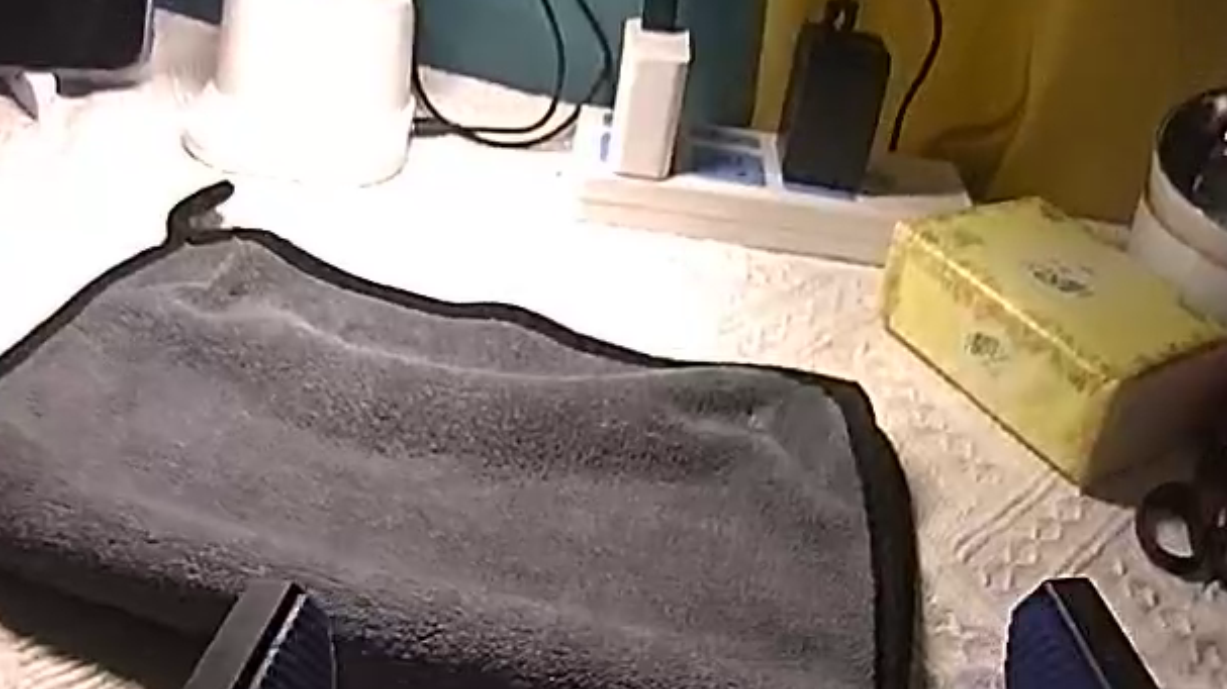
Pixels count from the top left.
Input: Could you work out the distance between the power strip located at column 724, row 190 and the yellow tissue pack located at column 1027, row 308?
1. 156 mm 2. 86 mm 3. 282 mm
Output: 1
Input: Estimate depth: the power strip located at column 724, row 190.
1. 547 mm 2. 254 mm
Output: 1
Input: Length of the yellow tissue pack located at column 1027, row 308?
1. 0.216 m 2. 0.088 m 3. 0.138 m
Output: 3
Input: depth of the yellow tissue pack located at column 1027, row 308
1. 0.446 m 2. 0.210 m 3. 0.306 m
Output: 1
